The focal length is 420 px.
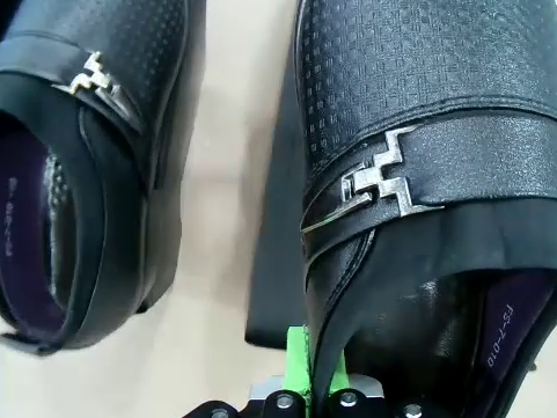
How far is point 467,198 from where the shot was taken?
83 mm

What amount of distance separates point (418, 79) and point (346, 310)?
5.8 centimetres

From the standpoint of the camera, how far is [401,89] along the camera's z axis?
96 mm

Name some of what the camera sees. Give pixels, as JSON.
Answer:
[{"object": "purple insole", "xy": [496, 346]}]

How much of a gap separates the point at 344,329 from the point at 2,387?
1.193ft

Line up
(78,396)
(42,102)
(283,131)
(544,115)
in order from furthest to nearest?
1. (78,396)
2. (283,131)
3. (42,102)
4. (544,115)

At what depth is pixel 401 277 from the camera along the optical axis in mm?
88

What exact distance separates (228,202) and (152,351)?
0.132 m

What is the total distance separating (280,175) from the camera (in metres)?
0.233

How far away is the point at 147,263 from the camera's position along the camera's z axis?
0.223m

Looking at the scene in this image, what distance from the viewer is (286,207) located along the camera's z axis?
0.773ft

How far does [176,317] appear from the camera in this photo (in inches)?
12.18

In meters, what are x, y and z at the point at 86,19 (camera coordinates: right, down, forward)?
(-0.087, -0.086, 0.163)

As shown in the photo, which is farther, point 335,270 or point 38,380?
point 38,380

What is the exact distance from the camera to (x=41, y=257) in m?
0.203

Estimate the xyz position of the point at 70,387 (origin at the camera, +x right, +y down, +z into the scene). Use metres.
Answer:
(-0.179, 0.147, 0.303)

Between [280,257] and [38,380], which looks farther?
[38,380]

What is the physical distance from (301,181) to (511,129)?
0.504 ft
